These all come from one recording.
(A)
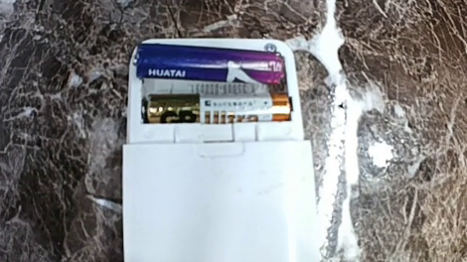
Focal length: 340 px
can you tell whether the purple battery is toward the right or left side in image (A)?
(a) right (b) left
b
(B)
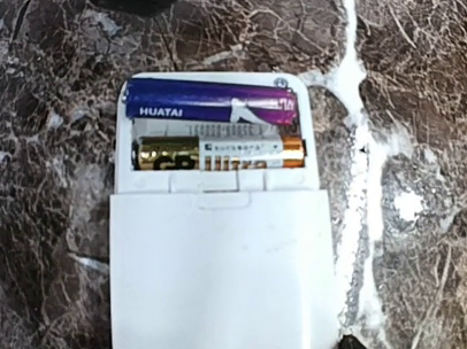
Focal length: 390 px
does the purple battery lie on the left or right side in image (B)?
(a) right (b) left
b
